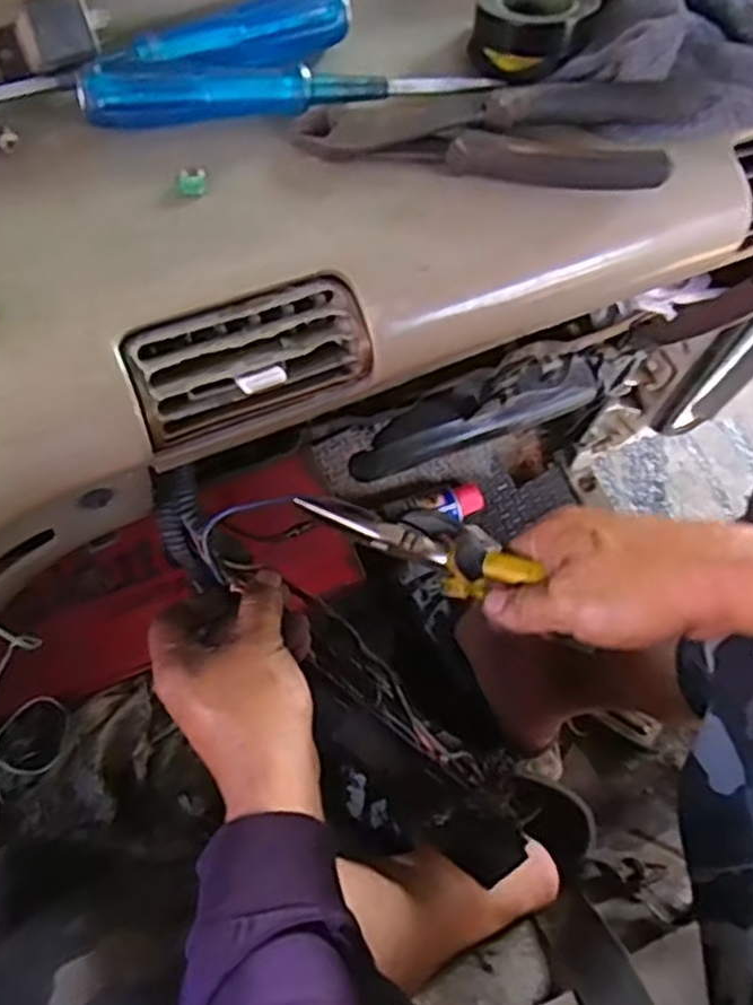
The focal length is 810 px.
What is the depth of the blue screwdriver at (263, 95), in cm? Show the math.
Edge pixels: (75, 84), (504, 84)
Actual span parallel to the image plane ≈ 19.7 cm
Span in the image = 504 - 75 = 429 px
Depth = focal length × actual span / span in the image = 810 × 19.7 / 429 = 37.2 cm
